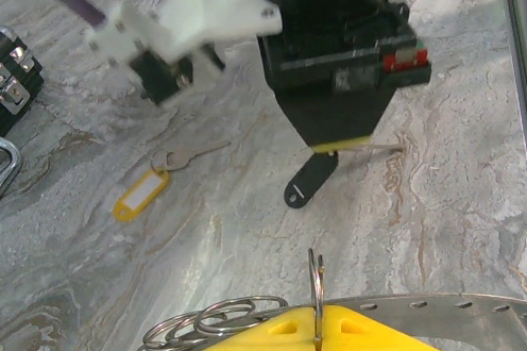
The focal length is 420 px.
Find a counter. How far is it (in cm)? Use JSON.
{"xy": [465, 197], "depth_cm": 26.0}
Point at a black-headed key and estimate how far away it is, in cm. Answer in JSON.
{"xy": [309, 182], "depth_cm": 27.2}
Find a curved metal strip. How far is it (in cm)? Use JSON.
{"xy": [444, 307], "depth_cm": 10.5}
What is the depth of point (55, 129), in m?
0.367
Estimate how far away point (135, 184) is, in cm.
31.1
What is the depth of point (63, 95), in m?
0.396
